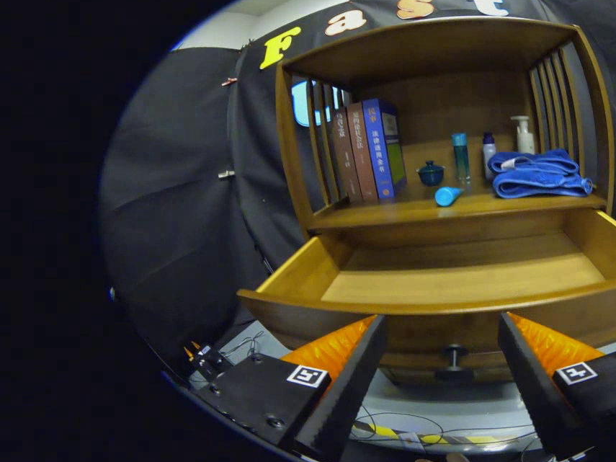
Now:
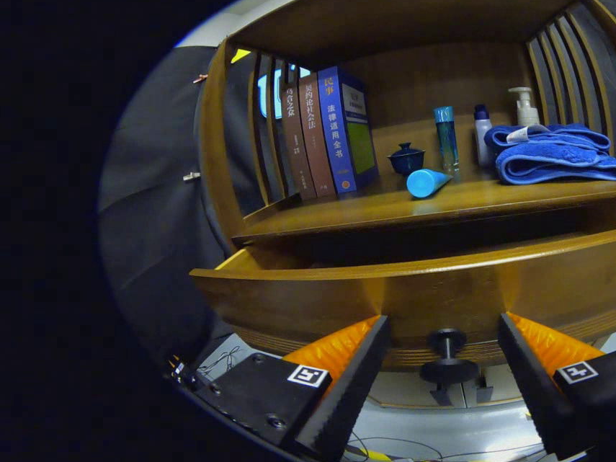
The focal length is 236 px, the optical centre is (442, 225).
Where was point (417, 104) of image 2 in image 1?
[438, 125]
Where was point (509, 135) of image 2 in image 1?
[503, 164]
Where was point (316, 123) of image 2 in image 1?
[363, 144]
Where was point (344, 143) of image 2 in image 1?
[385, 161]
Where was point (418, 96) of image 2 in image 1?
[440, 118]
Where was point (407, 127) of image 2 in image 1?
[430, 145]
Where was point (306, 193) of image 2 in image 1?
[354, 197]
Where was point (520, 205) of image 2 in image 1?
[509, 212]
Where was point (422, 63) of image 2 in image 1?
[443, 91]
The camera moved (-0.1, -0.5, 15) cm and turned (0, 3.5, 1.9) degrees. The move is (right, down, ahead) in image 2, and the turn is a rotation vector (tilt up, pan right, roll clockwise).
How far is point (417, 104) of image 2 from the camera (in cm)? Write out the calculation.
In image 1: (438, 125)
Lens distortion: too large to triangulate
Depth ≈ 46.5 cm
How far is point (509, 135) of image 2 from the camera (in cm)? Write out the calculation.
In image 1: (503, 164)
Lens distortion: too large to triangulate
Depth ≈ 25.8 cm
